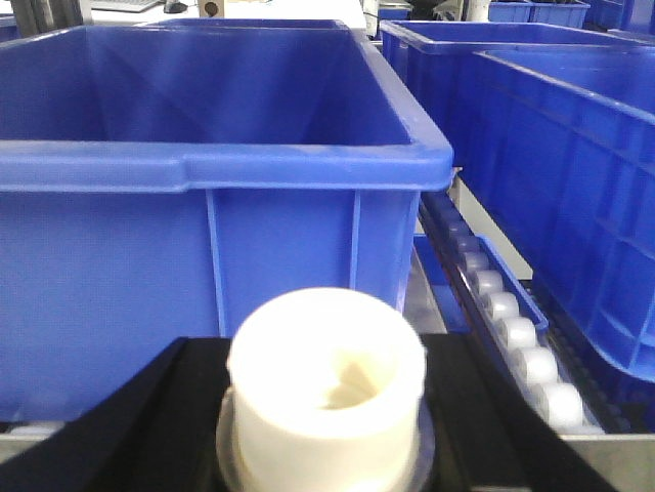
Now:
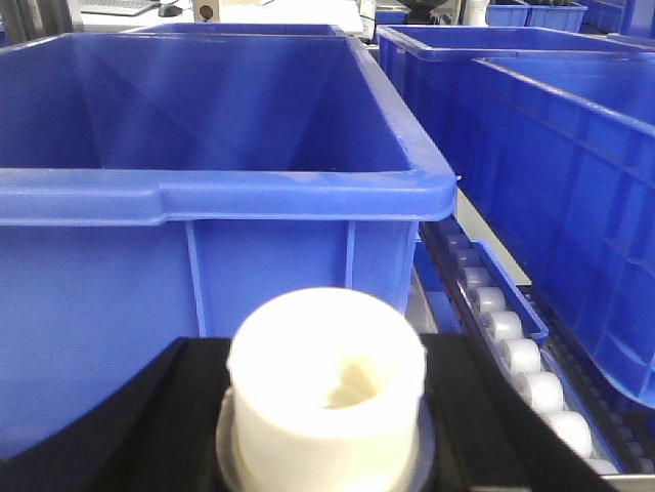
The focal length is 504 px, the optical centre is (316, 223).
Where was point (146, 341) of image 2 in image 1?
[166, 307]
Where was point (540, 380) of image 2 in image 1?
[536, 355]
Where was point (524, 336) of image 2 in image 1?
[521, 315]
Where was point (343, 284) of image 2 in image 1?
[349, 252]
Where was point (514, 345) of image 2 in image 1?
[511, 324]
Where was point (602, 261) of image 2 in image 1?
[595, 241]
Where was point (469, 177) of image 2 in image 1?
[470, 168]
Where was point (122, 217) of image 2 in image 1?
[148, 185]
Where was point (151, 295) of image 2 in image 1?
[172, 262]
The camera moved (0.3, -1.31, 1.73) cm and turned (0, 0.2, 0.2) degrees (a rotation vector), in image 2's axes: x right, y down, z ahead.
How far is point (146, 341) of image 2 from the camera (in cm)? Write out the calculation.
In image 1: (166, 307)
Lens distortion: small
Without the rotation = (166, 307) rotated by (0, -0.2, -0.2) degrees = (164, 308)
Parallax in y = 308 − 341 = -33 px
Pixels from centre = 308 − 223 = 85 px
Depth = (focal length × move down − pixels from centre × move ahead) ÷ parallax = (504 × (-1.31) − 85 × 1.73) ÷ (-33) = (-660.24 − 147.05) ÷ (-33) = -807.29 ÷ (-33) = 24.5 cm
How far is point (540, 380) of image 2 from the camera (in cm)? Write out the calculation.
In image 1: (536, 355)
Lens distortion: small
Without the rotation = (536, 355) rotated by (0, -0.2, -0.2) degrees = (534, 354)
Parallax in y = 354 − 380 = -26 px
Pixels from centre = 354 − 223 = 131 px
Depth = (focal length × move down − pixels from centre × move ahead) ÷ parallax = (504 × (-1.31) − 131 × 1.73) ÷ (-26) = (-660.24 − 226.63) ÷ (-26) = -886.87 ÷ (-26) = 34.1 cm
